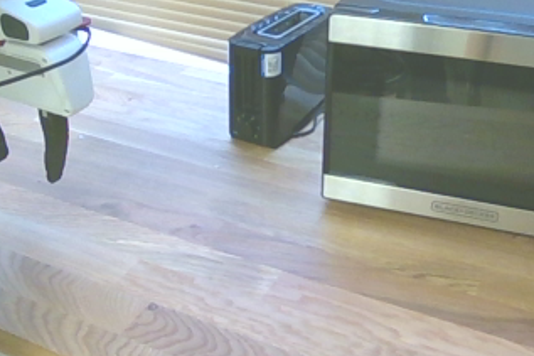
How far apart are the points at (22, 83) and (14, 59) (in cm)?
2.4
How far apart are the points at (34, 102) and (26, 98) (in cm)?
1.1
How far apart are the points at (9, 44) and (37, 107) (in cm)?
7.6
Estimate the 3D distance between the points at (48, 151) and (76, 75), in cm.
10.9
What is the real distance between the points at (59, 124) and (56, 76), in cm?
8.1
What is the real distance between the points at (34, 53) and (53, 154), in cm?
12.8
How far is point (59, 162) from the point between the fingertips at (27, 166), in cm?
5.5
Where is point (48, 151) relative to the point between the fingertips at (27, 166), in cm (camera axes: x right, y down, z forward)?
4.0, -1.7, -4.7
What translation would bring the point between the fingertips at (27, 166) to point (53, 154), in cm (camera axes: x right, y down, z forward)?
4.6, -1.3, -4.7
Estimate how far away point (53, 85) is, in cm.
65.2
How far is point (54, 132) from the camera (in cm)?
70.1
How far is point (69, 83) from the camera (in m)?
0.645
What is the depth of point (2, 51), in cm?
66.7
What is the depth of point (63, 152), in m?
0.730
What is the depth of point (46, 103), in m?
0.669
